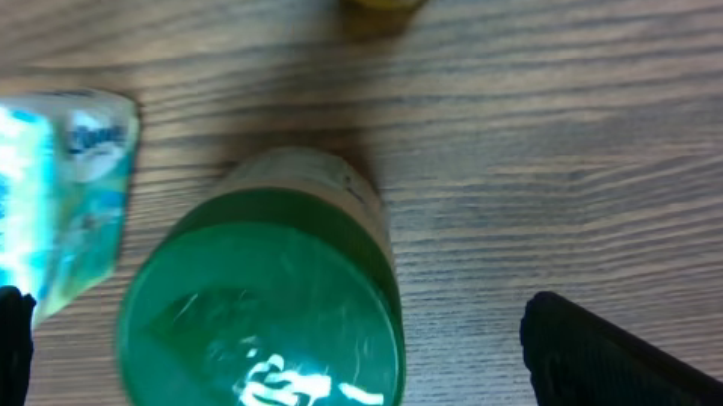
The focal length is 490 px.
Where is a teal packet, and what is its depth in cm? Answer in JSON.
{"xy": [55, 136], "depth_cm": 14.1}
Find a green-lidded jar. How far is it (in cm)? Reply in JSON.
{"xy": [258, 326], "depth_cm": 10.6}
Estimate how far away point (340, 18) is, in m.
0.174
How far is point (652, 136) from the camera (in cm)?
16.7
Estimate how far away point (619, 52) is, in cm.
16.4
